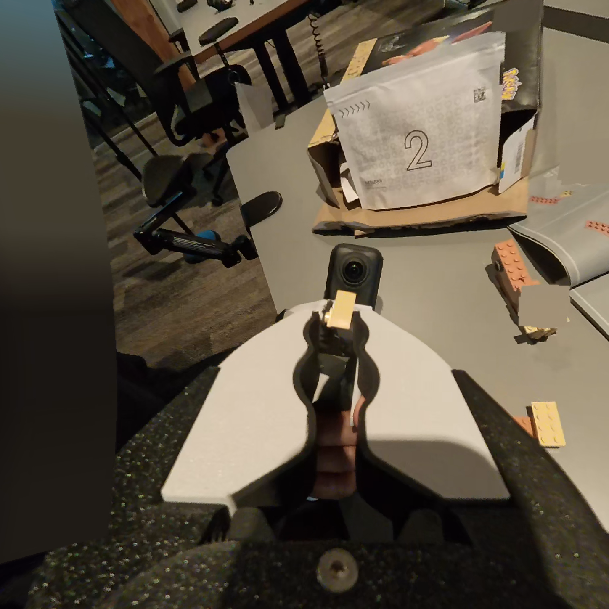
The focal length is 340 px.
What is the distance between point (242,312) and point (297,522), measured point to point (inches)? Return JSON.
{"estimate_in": 56.9}
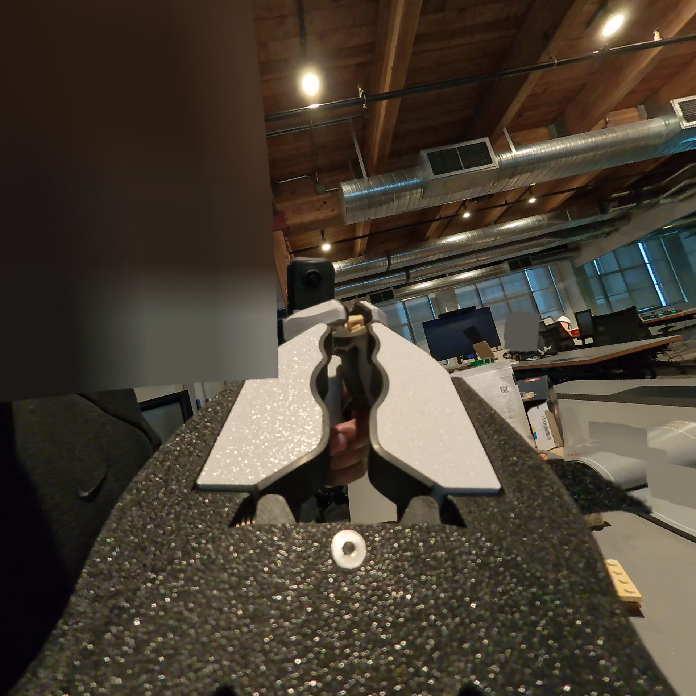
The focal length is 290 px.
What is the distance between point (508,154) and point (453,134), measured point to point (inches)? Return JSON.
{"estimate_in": 32.5}
